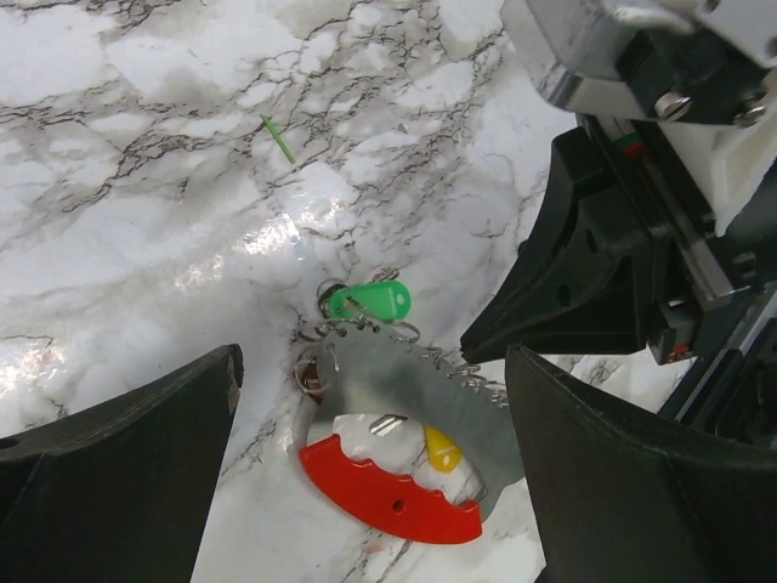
If the photo is revealed on screen with a downward wipe, which of the yellow key located at [443, 452] or the green tag located at [384, 300] shows up first?

The green tag.

Claim one: the yellow key located at [443, 452] sits left of the small green stick located at [268, 122]. Claim two: the yellow key located at [443, 452] sits right of the small green stick located at [268, 122]. Which claim is true, the first claim or the second claim?

The second claim.

Which direction, right or left, in the image should the yellow key located at [443, 452] be carried to place it onto the small green stick located at [268, 122]?

Left.

If the items were numbered upward starting from the bottom of the picture, which of the yellow key located at [443, 452] or the green tag located at [384, 300] gets the smaller number?

The yellow key.

